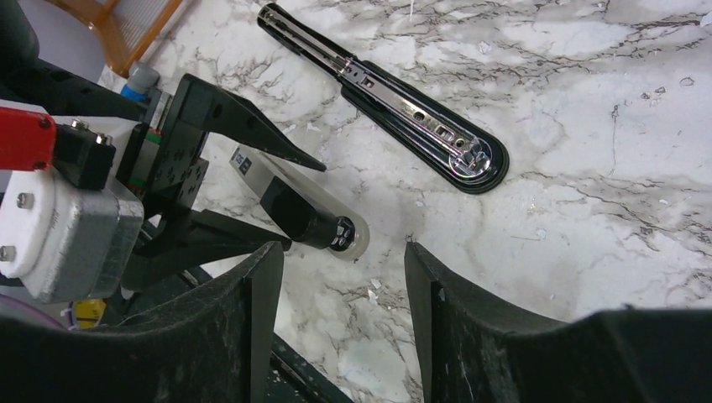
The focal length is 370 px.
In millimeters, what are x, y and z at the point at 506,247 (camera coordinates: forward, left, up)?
(231, -95, -28)

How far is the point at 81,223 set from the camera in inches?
4.65

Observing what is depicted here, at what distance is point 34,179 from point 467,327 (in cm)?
13.7

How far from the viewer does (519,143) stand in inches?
9.43

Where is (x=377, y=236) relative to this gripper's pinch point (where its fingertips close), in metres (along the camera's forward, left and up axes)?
(0.131, -0.020, -0.006)

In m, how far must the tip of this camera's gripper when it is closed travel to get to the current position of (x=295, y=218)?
0.104

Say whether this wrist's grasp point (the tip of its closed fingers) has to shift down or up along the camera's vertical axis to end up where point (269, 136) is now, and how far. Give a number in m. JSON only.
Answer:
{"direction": "up", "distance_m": 0.060}

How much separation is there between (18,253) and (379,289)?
8.02 inches

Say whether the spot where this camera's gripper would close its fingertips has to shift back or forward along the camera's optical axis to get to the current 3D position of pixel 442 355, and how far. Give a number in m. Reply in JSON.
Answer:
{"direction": "back", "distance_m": 0.066}

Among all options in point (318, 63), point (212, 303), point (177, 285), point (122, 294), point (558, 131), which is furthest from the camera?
point (122, 294)

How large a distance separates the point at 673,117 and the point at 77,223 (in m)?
0.285

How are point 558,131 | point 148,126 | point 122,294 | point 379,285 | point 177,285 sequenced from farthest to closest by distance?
point 122,294 → point 177,285 → point 379,285 → point 558,131 → point 148,126

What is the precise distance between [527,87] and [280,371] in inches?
11.37

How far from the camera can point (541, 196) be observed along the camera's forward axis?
0.227 metres

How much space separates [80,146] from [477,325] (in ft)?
0.432

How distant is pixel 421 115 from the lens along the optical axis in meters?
0.249

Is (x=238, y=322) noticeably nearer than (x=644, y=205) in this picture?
Yes

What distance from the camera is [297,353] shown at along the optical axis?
29.6cm

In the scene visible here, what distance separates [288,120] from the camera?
352mm

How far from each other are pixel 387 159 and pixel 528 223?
114 millimetres

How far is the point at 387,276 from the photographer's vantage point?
26.9 centimetres

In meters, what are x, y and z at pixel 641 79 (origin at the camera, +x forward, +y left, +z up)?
(0.212, -0.167, 0.073)

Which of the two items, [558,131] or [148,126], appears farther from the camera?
[558,131]

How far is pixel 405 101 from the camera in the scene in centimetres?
25.9

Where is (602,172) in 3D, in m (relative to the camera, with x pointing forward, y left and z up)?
(0.213, -0.144, 0.018)

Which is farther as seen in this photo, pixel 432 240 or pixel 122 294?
pixel 122 294

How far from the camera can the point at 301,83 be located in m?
0.353
